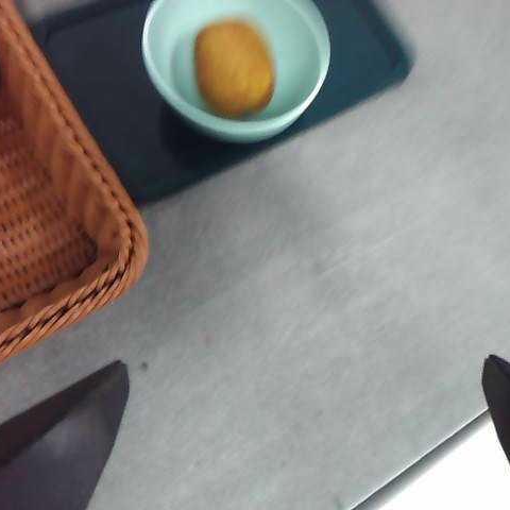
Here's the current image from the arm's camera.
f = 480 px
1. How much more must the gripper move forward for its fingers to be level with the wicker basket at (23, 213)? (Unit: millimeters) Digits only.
202
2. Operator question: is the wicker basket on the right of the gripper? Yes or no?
no
